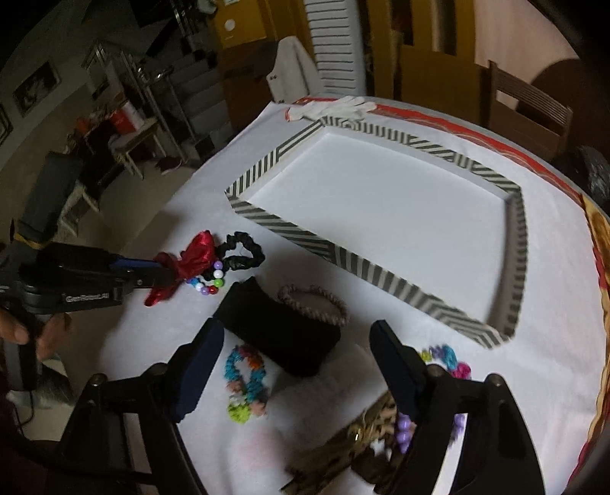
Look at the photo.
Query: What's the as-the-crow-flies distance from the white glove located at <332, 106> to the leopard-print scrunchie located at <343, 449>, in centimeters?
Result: 55.0 centimeters
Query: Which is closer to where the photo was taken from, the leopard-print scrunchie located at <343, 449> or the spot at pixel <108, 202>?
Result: the leopard-print scrunchie located at <343, 449>
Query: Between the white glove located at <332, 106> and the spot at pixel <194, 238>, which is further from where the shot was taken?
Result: the white glove located at <332, 106>
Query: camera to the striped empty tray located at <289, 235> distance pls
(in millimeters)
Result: 239 millimeters
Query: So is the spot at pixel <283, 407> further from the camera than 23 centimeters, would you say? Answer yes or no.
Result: no
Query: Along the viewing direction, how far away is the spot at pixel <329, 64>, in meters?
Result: 0.776 meters
